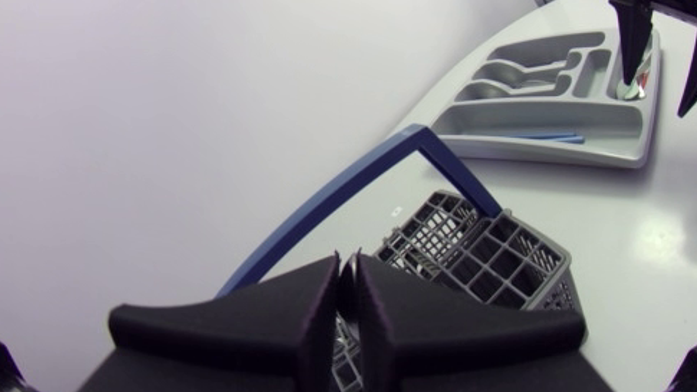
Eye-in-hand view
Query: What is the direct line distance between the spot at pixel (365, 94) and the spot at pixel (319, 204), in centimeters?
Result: 66.8 centimeters
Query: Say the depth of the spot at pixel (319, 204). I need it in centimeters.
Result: 15.8 centimeters
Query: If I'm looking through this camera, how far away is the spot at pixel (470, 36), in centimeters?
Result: 86.1 centimeters
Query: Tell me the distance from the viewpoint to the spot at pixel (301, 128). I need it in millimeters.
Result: 730 millimeters
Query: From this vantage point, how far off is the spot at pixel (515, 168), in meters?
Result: 0.392 meters
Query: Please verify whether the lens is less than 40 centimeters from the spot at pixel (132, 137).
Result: no
